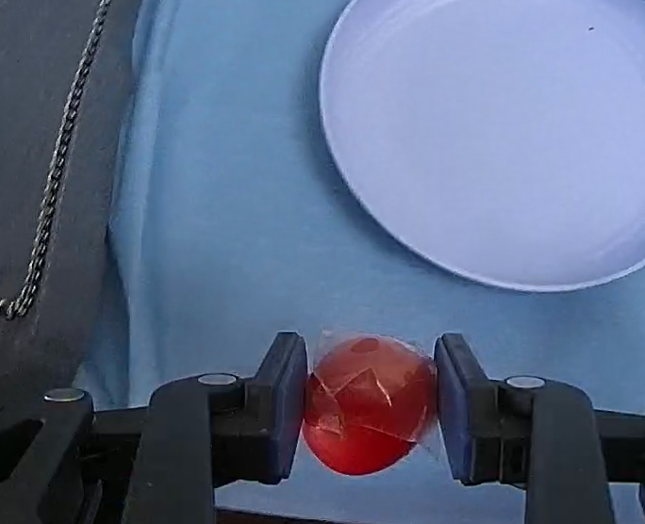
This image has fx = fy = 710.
Prompt: whether the spot at [231, 302] is farther from the viewer than the red wrapped fruit at [367, 413]
Response: yes

Prompt: dist the spot at [633, 430] to the red wrapped fruit at [367, 413]?
Response: about 6.0cm

Prompt: The spot at [417, 8] or the spot at [633, 430]: which one is farther away from the camera?
Response: the spot at [417, 8]

Prompt: Tell me the distance between the camera and the spot at [580, 369].
Response: about 30.5cm

Prompt: camera to the spot at [52, 18] distance pls
Response: about 28.3cm

